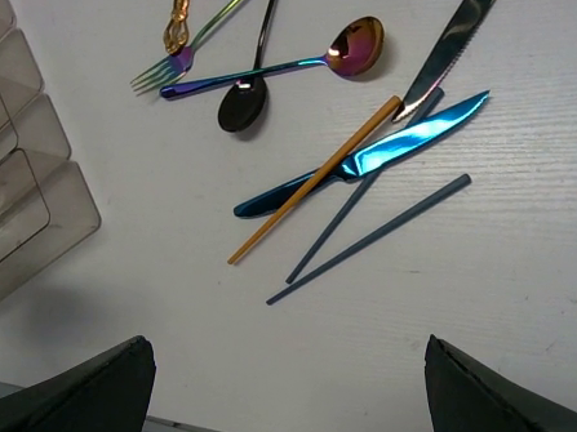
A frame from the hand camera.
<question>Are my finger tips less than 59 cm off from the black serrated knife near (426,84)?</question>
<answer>yes</answer>
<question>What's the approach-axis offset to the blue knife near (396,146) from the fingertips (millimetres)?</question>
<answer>Along the gripper's pointing direction, the blue knife near (396,146) lies ahead of the fingertips by 241 mm.</answer>
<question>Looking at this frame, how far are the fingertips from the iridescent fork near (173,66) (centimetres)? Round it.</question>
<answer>The straight-line distance between the gripper tips and the iridescent fork near (173,66) is 39 cm.</answer>
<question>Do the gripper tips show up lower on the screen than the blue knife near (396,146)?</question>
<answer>Yes.</answer>
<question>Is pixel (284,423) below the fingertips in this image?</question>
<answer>Yes.</answer>
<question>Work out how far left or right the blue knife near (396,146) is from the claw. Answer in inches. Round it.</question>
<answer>The TCP must translate sideways to align with the blue knife near (396,146), by 3 in to the right.</answer>
